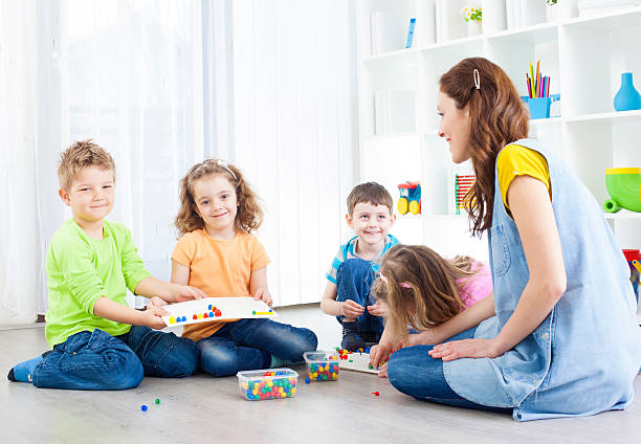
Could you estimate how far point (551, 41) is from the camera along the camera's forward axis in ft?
10.2

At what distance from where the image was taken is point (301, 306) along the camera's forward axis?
3.79 meters

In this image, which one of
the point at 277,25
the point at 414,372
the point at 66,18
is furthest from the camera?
the point at 277,25

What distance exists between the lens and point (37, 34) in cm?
305

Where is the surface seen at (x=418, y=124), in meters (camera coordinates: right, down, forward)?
(0.46, -0.46, 3.42)

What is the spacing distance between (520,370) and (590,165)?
1.63 meters

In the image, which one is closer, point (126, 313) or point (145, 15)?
point (126, 313)

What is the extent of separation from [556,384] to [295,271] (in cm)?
241

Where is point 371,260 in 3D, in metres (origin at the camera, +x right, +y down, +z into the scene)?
(0.17, 0.13, 2.42)

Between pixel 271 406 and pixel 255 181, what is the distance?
209cm

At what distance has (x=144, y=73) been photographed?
330 centimetres

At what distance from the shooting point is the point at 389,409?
161 centimetres

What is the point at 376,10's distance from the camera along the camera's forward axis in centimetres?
368

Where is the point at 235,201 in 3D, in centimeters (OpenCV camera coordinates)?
(-27, -6, 230)

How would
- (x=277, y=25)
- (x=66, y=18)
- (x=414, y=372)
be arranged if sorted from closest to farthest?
1. (x=414, y=372)
2. (x=66, y=18)
3. (x=277, y=25)

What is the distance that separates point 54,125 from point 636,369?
8.05 feet

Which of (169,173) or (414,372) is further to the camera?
(169,173)

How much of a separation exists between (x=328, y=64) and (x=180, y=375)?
7.58 feet

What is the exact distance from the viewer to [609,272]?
57.6 inches

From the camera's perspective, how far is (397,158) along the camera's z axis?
3.77 m

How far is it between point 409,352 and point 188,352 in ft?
2.30

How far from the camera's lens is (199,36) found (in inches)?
135

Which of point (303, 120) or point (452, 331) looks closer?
point (452, 331)
